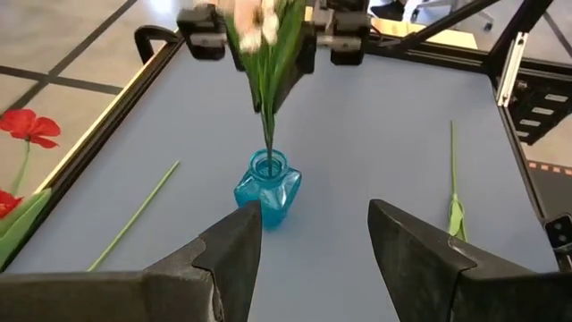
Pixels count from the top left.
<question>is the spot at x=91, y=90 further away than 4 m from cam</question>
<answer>Nope.</answer>
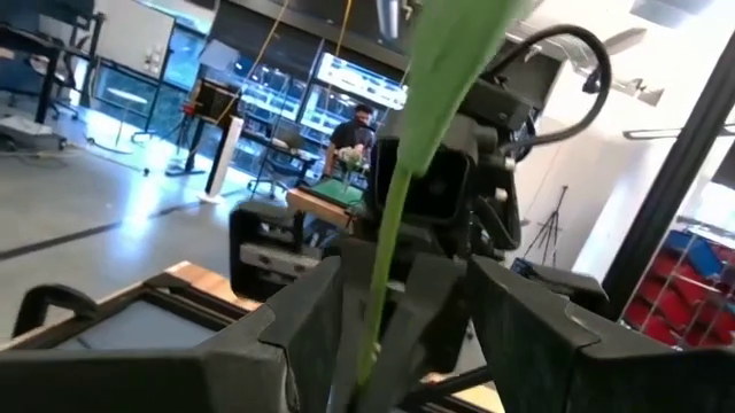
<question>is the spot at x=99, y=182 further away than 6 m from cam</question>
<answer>Nope.</answer>
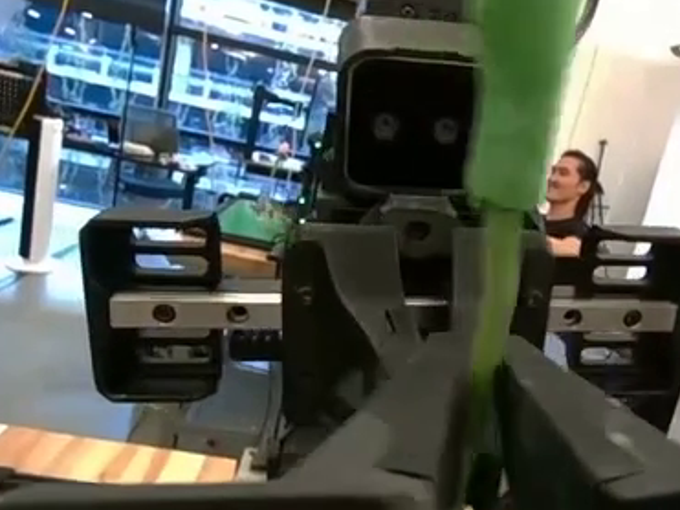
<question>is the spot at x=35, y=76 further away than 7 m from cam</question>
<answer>Nope.</answer>
